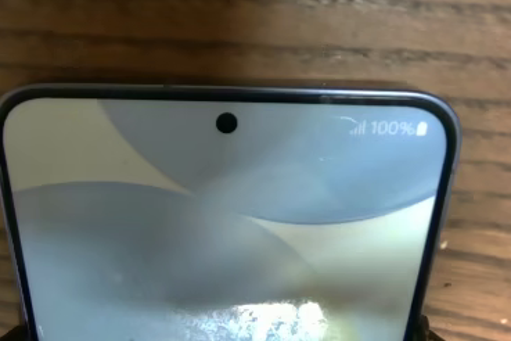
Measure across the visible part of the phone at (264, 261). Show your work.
True span ≈ 7.5 cm
Edges: (15, 261), (431, 261)
Span in the image = 431 - 15 = 416 px
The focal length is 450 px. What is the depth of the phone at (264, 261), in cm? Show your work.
Distance = focal length * true span / span in the image = 450 * 7.5 / 416 = 8.1 cm
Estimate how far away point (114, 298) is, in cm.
8.3
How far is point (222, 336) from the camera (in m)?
0.087
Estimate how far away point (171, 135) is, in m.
0.072
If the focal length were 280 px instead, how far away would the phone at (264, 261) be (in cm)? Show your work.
Distance = focal length * true span / span in the image = 280 * 7.5 / 416 = 5.0 cm
